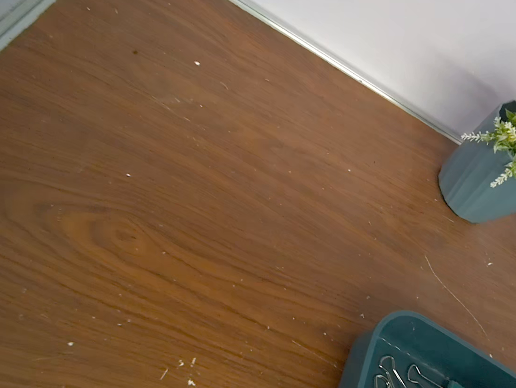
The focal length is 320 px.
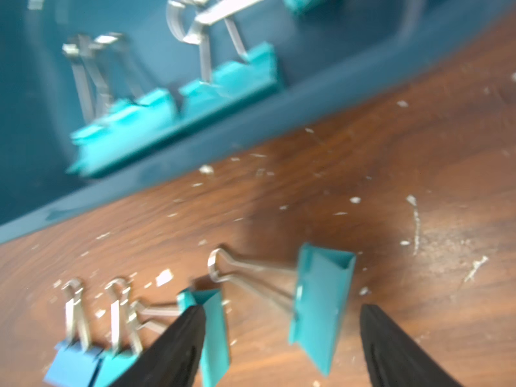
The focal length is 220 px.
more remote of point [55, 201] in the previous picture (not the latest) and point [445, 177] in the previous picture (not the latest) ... point [445, 177] in the previous picture (not the latest)
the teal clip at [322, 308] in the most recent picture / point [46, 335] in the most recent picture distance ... 29 centimeters
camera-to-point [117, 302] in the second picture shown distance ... 18 centimeters
